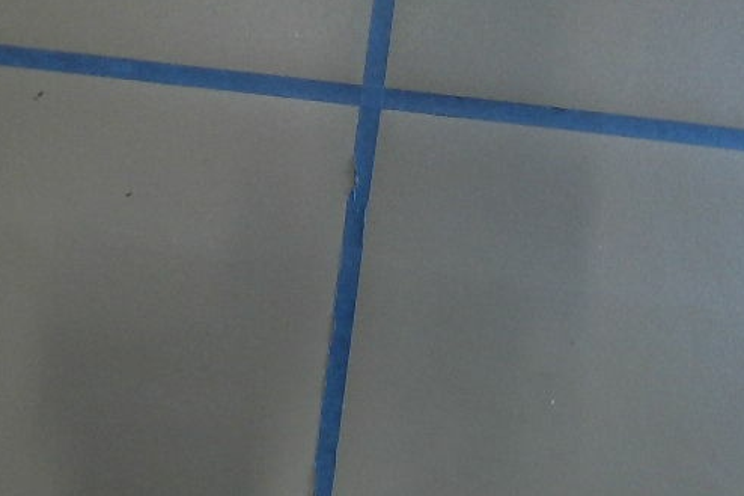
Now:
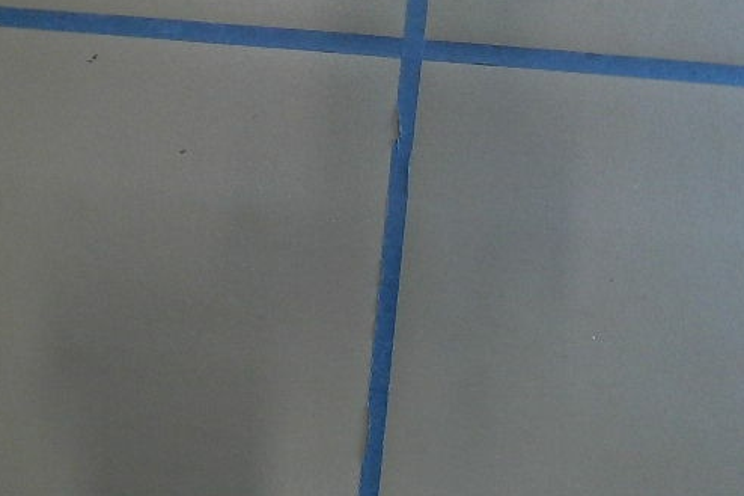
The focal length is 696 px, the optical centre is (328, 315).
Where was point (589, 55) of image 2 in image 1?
[555, 108]
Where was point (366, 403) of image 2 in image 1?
[313, 464]
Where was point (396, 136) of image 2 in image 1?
[353, 186]
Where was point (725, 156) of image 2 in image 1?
[693, 217]
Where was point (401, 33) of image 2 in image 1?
[360, 81]
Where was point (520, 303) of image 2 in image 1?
[476, 364]
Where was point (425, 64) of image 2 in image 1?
[384, 113]
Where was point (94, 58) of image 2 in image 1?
[40, 95]
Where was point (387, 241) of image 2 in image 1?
[340, 296]
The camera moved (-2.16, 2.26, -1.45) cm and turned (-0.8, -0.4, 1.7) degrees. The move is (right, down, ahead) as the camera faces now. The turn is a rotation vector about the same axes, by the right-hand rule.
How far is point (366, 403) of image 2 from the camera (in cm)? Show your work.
Match in image 1: (313, 464)
Lens distortion: small
Without the rotation = (313, 464) rotated by (0.8, 0.4, -1.7) degrees = (322, 454)
Parallax in y = 454 - 403 = 51 px
Pixels from centre = 454 - 315 = 139 px
Depth = (focal length * move down - pixels from centre * move ahead) / parallax = (696 * 2.26 - 139 * (-1.45)) / 51 = (1572.96 - (-201.55)) / 51 = 1774.51 / 51 = 34.8 cm
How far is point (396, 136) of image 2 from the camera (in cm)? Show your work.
Match in image 1: (353, 186)
Lens distortion: small
Without the rotation = (353, 186) rotated by (0.8, 0.4, -1.7) degrees = (354, 175)
Parallax in x = 354 - 396 = -42 px
Pixels from centre = 354 - 328 = 26 px
Depth = (focal length * move right - pixels from centre * move ahead) / parallax = (696 * (-2.16) - 26 * (-1.45)) / (-42) = (-1503.36 - (-37.7)) / (-42) = -1465.66 / (-42) = 34.9 cm
